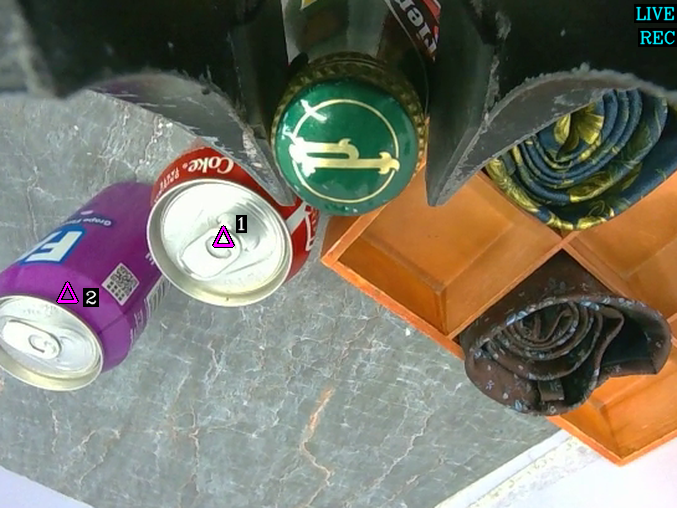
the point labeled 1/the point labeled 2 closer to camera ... The point labeled 1
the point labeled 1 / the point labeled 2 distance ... 8 centimeters
